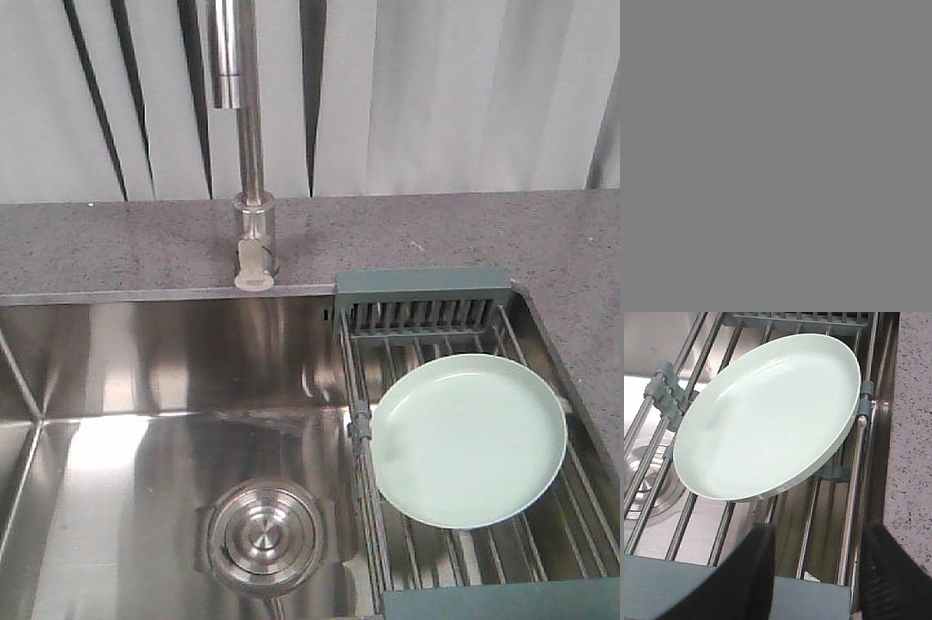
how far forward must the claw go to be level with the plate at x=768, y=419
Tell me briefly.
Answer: Roughly 0.264 meters.
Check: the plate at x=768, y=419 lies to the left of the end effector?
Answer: Yes
